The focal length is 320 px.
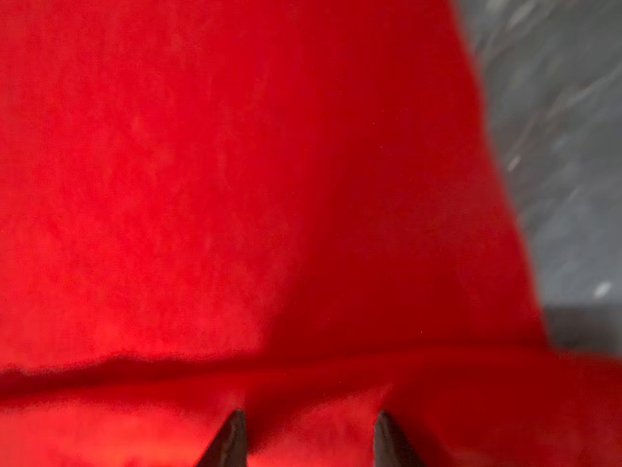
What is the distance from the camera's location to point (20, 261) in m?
0.119

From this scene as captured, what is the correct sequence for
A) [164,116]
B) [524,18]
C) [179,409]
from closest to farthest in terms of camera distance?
[524,18], [164,116], [179,409]

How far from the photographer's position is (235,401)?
10.6 centimetres

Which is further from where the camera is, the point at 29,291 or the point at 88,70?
the point at 29,291

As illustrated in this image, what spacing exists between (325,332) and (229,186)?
4.9 centimetres

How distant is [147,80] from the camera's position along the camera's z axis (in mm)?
88

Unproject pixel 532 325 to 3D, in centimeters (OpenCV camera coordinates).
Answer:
(5.8, 2.3, 8.3)

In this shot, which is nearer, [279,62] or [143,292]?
[279,62]

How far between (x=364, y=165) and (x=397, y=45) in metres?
0.026

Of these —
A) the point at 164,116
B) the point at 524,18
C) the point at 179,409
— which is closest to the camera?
the point at 524,18

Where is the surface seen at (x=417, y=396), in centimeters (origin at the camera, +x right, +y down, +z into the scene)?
(3.0, 4.3, 9.0)

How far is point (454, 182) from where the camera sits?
7.8 centimetres

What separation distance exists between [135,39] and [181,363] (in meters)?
0.095

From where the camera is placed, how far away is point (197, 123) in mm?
88

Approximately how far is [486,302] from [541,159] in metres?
0.035

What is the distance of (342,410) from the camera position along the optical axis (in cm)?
9.5

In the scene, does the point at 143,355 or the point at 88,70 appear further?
the point at 143,355

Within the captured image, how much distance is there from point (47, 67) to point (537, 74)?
0.416ft

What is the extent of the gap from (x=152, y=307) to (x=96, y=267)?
2.3 cm

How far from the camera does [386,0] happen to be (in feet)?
0.233

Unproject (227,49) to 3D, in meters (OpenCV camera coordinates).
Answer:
(-0.021, -0.043, 0.082)

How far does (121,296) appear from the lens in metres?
0.112

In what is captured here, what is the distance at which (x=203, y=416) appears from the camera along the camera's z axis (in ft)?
0.358
